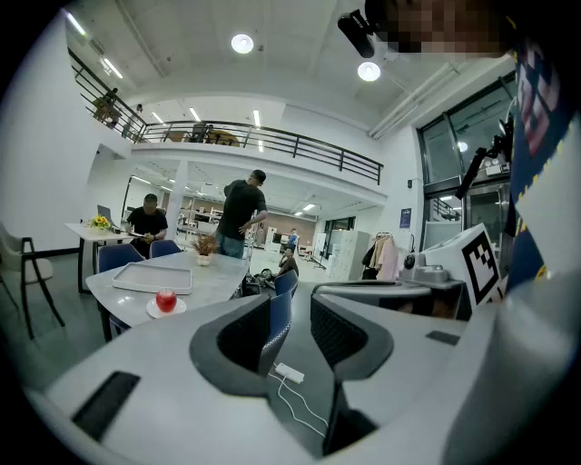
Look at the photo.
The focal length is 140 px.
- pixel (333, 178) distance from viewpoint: 3.19 meters
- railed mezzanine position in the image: (271, 140)
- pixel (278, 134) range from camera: 3.23 meters
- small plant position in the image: (204, 244)
